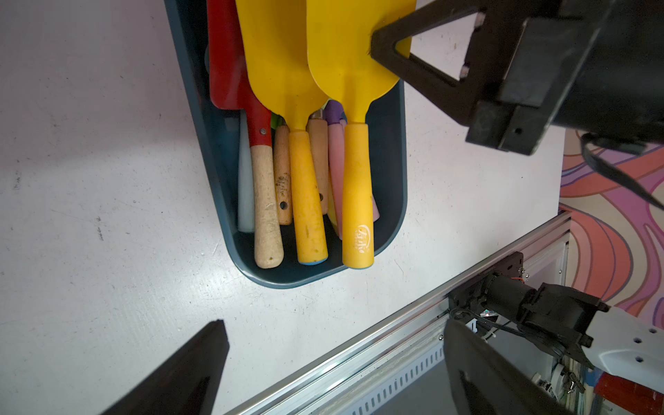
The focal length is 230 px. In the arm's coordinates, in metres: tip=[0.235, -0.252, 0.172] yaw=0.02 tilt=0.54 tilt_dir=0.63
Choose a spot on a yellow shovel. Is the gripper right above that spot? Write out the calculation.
Yellow shovel: at (342, 22)
Going straight down, the gripper lands at: (278, 254)
Gap right in the image ≈ 0.035 m
Gap up in the image ≈ 0.143 m
Image right, in the arm's axes = (cos(yaw), sin(yaw)) = (cos(0.02), sin(0.02)) = (1.000, 0.020)
Image up, in the arm's axes = (-sin(yaw), cos(yaw)) = (-0.020, 1.000)
Move = gap right · image right + gap up · image up = 0.035 · (1.000, 0.020) + 0.143 · (-0.020, 1.000) = (0.032, 0.144) m
Goal = tip + move = (0.235, -0.252) + (0.032, 0.144) = (0.267, -0.108) m
Distance to move = √(0.032² + 0.144²) = 0.148 m
Lined up (within 0.02 m)? 0.148 ≥ 0.02, so no
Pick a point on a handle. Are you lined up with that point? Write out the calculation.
Handle: at (310, 231)
Going straight down, the gripper lands at: (278, 254)
Gap right in the image ≈ 0.023 m
Gap up in the image ≈ 0.016 m
Image right, in the arm's axes = (cos(yaw), sin(yaw)) = (cos(0.02), sin(0.02)) = (1.000, 0.020)
Image up, in the arm's axes = (-sin(yaw), cos(yaw)) = (-0.020, 1.000)
Move = gap right · image right + gap up · image up = 0.023 · (1.000, 0.020) + 0.016 · (-0.020, 1.000) = (0.023, 0.016) m
Goal = tip + move = (0.235, -0.252) + (0.023, 0.016) = (0.258, -0.236) m
Distance to move = √(0.023² + 0.016²) = 0.028 m
Lined up (within 0.02 m)? 0.028 ≥ 0.02, so no
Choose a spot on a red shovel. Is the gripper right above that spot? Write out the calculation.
Red shovel: at (231, 94)
Going straight down, the gripper lands at: (278, 254)
Gap right in the image ≈ -0.025 m
Gap up in the image ≈ 0.113 m
Image right, in the arm's axes = (cos(yaw), sin(yaw)) = (cos(0.02), sin(0.02)) = (1.000, 0.020)
Image up, in the arm's axes = (-sin(yaw), cos(yaw)) = (-0.020, 1.000)
Move = gap right · image right + gap up · image up = -0.025 · (1.000, 0.020) + 0.113 · (-0.020, 1.000) = (-0.027, 0.113) m
Goal = tip + move = (0.235, -0.252) + (-0.027, 0.113) = (0.208, -0.139) m
Distance to move = √((-0.027)² + 0.113²) = 0.116 m
Lined up (within 0.02 m)? 0.116 ≥ 0.02, so no
